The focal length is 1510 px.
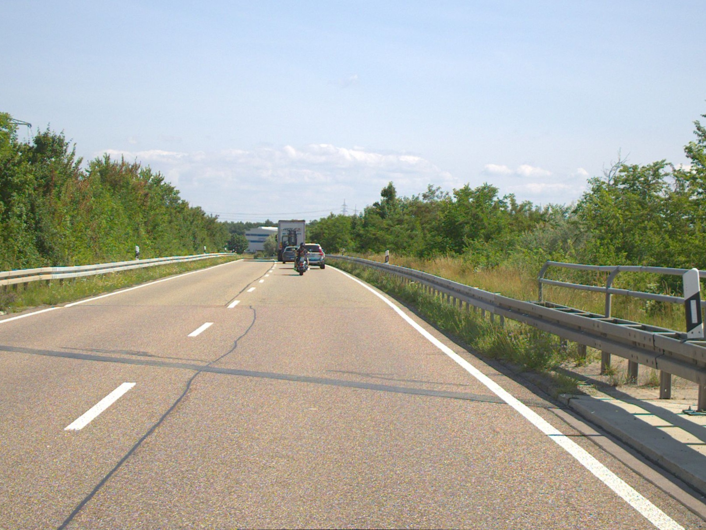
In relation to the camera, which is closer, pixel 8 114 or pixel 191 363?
pixel 191 363

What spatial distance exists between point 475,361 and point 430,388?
3885mm

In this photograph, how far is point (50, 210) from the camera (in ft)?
183

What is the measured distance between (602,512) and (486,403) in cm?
589

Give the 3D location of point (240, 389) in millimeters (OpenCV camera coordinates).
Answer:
(-1168, 1290, 15743)

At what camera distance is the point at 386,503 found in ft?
29.2

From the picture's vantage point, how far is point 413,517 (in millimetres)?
8398

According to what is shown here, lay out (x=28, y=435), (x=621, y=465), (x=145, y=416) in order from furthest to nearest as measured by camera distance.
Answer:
(x=145, y=416)
(x=28, y=435)
(x=621, y=465)

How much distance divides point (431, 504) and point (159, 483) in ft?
6.03

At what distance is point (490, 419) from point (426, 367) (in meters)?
5.65

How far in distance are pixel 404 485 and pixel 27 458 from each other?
274 centimetres

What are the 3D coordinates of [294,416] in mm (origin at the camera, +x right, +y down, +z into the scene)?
(-517, 1332, 13382)

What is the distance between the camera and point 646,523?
27.6 feet

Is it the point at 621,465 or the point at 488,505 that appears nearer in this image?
the point at 488,505

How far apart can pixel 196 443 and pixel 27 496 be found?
2553 mm

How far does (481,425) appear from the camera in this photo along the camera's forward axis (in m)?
12.9

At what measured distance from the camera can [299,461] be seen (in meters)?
10.4

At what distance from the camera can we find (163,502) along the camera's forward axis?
887 cm

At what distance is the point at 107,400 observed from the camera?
47.7 ft

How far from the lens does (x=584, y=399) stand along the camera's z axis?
14.4m

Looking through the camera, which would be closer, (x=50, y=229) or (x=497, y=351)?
(x=497, y=351)

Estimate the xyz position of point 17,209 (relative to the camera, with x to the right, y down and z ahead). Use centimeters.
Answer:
(-1174, -195, 5286)

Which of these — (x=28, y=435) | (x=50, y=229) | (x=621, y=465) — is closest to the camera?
(x=621, y=465)
